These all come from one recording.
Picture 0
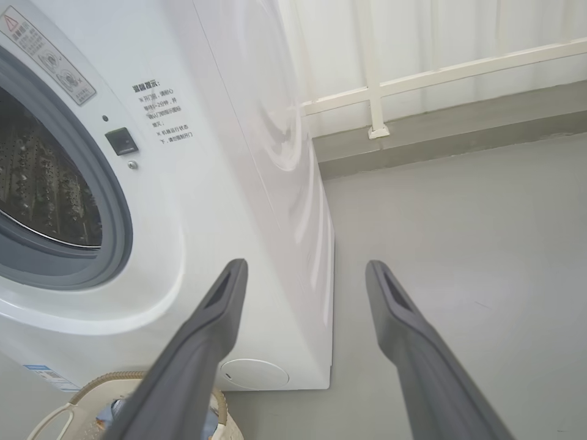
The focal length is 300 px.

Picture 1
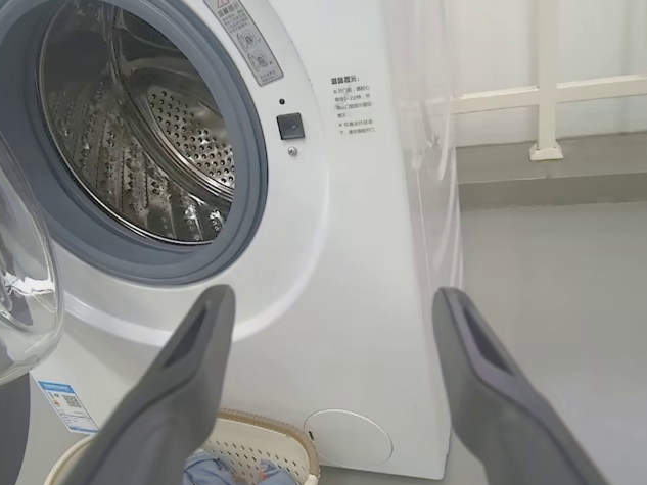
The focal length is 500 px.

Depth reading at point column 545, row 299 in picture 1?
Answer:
Roughly 35.1 in.
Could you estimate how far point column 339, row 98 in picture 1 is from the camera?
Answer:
Roughly 15.0 in.
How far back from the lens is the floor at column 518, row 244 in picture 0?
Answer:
Roughly 24.5 in.
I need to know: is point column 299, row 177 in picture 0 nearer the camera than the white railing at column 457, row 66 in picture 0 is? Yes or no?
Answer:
Yes.
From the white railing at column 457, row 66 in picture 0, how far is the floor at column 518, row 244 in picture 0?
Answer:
Roughly 22.7 in.
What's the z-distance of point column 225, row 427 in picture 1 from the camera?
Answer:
Roughly 23.4 in.
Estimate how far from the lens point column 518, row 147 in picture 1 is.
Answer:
Roughly 47.9 in.
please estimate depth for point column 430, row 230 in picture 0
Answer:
Roughly 29.0 in.
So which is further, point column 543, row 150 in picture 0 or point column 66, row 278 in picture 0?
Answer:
Point column 543, row 150 in picture 0.
